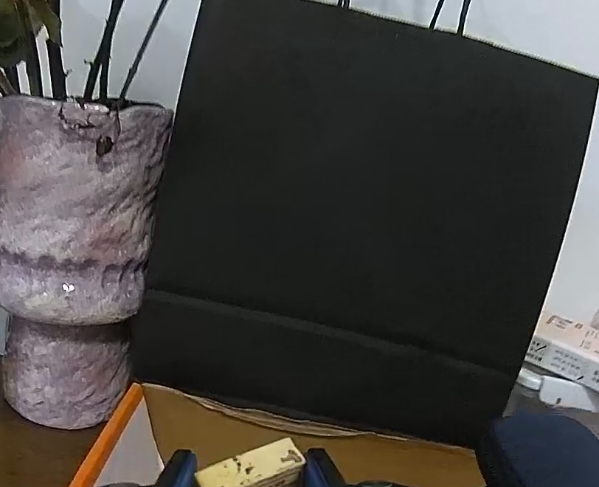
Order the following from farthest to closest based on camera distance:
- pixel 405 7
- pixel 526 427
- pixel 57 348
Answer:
pixel 405 7, pixel 57 348, pixel 526 427

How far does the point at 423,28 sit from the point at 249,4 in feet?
0.34

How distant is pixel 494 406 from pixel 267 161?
0.22m

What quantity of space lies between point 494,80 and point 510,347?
16.8 centimetres

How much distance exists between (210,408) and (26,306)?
13.9 cm

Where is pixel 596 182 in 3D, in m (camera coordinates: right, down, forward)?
(0.258, -0.061, 0.429)

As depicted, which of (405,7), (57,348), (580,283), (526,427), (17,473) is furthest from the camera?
(580,283)

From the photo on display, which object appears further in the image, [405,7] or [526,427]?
[405,7]

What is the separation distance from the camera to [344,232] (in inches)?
13.19

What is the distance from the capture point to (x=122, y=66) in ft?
1.38

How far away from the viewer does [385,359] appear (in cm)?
34.5

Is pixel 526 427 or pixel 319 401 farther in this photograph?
pixel 319 401

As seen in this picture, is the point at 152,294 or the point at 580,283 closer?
the point at 152,294

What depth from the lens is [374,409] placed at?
0.35 metres

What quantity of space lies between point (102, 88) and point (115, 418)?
0.20m

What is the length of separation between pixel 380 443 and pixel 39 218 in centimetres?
26.3

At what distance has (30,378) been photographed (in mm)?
360

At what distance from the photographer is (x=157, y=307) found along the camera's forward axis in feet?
1.13

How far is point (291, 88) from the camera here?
322mm

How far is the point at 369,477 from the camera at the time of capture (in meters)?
0.34

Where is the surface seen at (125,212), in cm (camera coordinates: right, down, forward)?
(-11.2, -2.2, 34.5)

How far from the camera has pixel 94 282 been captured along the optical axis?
0.34 m

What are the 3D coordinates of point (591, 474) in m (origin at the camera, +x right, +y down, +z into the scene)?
(0.115, 0.083, 0.176)
